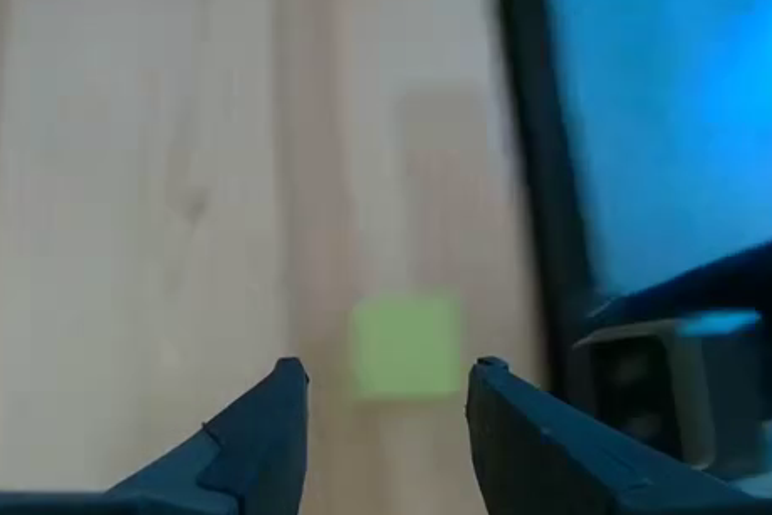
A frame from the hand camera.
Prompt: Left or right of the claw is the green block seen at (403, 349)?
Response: Right for the green block seen at (403, 349).

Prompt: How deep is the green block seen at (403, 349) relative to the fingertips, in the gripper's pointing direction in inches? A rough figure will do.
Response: That'd be 2 in.

